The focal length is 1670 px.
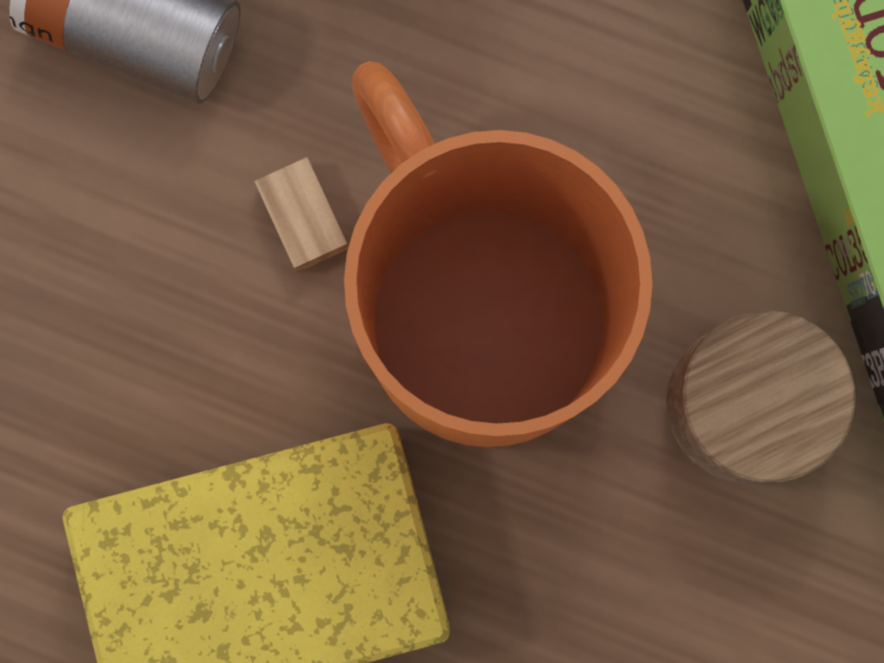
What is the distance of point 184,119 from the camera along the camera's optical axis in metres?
0.520

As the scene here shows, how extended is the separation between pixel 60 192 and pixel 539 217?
148 mm

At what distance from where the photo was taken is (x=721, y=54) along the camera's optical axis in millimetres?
521

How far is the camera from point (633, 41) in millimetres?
522

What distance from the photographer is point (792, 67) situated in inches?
19.28

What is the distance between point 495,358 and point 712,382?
70 mm

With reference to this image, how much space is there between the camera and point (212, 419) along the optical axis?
511 mm

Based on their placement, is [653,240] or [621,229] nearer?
[621,229]

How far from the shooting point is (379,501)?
1.561ft

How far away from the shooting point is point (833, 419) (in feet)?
1.550

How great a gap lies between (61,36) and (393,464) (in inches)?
6.37

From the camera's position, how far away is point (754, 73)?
20.50 inches

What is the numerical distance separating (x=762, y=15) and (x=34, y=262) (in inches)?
9.25

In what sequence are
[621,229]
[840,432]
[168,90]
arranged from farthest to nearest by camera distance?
[168,90]
[840,432]
[621,229]

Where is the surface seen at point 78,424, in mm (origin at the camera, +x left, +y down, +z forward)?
(111, 28, 511)

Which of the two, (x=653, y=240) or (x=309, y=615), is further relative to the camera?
(x=653, y=240)

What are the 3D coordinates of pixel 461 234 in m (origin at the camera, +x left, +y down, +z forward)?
(-0.006, -0.030, 0.512)
